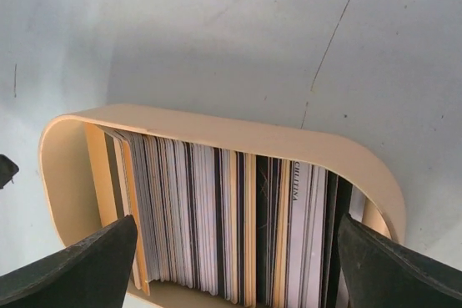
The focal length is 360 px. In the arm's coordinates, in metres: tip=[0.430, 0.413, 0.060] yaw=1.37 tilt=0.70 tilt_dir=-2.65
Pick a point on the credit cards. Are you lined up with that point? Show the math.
Credit cards: at (217, 209)
Spot straight below the gripper: (251, 212)
Gap right in the image ≈ -0.018 m
Gap up in the image ≈ -0.003 m
Image right, in the arm's axes = (cos(yaw), sin(yaw)) = (cos(1.37), sin(1.37)) = (0.199, 0.980)
Image up, in the arm's axes = (-sin(yaw), cos(yaw)) = (-0.980, 0.199)
Move = gap right × image right + gap up × image up = -0.018 × (0.199, 0.980) + (-0.003) × (-0.980, 0.199) = (-0.001, -0.018) m
Goal = tip + move = (0.430, 0.413) + (-0.001, -0.018) = (0.429, 0.395) m
Length of the move = √((-0.001)² + (-0.018)²) = 0.018 m
Lined up (within 0.02 m)? 0.018 < 0.02, so yes
